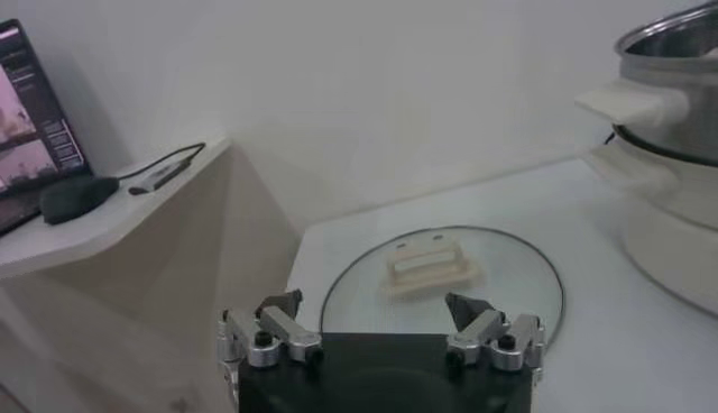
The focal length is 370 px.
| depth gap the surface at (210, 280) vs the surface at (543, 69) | 19 cm. |
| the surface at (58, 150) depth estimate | 58 cm. |
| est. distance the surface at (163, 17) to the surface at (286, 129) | 24 cm. |
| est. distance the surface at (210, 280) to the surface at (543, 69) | 72 cm. |
